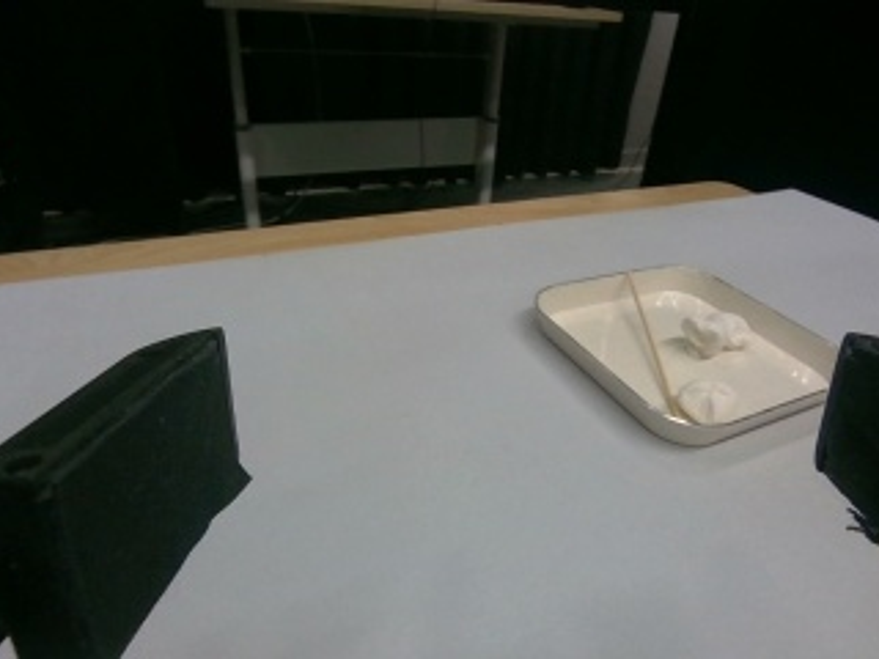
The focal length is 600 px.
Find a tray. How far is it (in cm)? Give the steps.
Location: (778, 372)
Opposite edges: (560, 283), (787, 413)
Apparent span = √((787 − 560)² + (413 − 283)²) = 262 px
Real span ≈ 15.6 cm
Distance = focal length × real span / apparent span = 600 × 15.6 / 262 = 35.7 cm
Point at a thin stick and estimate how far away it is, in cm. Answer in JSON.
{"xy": [666, 391], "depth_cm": 33.3}
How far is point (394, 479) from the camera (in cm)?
26.4
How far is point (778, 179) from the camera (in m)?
1.102
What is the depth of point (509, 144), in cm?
229.9
